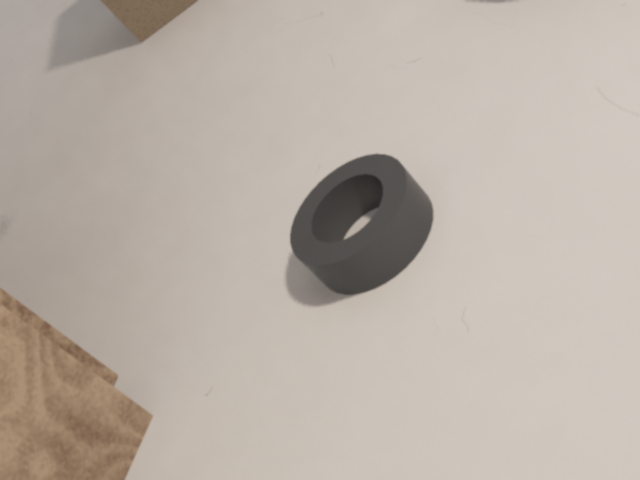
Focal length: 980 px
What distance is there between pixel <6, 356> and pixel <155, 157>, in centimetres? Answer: 20.7 cm
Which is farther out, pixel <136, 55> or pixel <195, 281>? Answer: pixel <136, 55>
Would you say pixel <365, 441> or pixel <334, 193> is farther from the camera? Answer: pixel <334, 193>
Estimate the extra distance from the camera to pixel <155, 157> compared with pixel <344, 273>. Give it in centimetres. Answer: 17.9 cm
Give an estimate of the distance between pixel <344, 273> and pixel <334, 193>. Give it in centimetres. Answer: 4.0 cm
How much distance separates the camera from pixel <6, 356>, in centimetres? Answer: 34.0 cm
